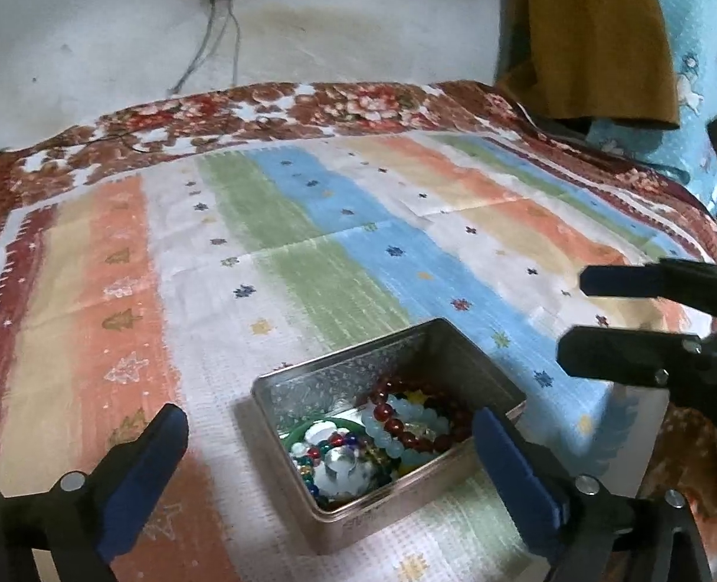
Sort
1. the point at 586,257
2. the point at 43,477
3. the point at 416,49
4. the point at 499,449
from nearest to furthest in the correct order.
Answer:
the point at 499,449 < the point at 43,477 < the point at 586,257 < the point at 416,49

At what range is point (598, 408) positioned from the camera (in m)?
0.27

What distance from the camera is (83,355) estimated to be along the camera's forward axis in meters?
0.26

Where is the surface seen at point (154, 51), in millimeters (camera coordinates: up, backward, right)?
(737, -787, -591)

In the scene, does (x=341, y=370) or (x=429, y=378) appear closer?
(x=341, y=370)

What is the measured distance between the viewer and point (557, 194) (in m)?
0.70

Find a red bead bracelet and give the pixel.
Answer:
[398, 427]

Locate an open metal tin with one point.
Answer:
(401, 504)

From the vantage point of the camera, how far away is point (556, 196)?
0.70m

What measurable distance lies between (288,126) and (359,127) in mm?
199

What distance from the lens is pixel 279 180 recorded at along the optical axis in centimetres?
59.9

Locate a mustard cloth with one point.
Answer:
(589, 20)

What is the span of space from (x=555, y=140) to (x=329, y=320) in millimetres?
1168

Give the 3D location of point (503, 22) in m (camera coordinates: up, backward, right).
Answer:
(1.207, -1.204, 0.673)

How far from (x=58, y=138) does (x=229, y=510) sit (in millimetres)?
1127

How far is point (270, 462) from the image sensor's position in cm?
21.5

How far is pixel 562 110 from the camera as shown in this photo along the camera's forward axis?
106.3cm

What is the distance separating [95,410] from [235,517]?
0.478 feet

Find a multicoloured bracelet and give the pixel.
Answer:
[318,451]

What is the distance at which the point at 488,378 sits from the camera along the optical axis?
0.22 metres

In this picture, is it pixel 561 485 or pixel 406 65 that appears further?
pixel 406 65
